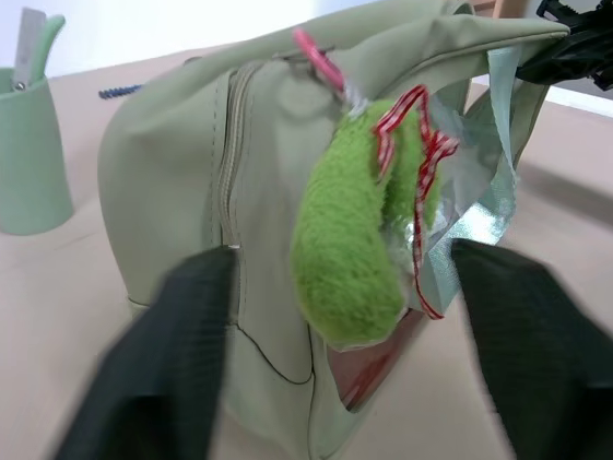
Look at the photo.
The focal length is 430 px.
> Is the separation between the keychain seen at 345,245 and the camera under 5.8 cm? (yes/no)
No
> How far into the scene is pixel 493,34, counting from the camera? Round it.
~20 cm
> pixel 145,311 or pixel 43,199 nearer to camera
Pixel 145,311
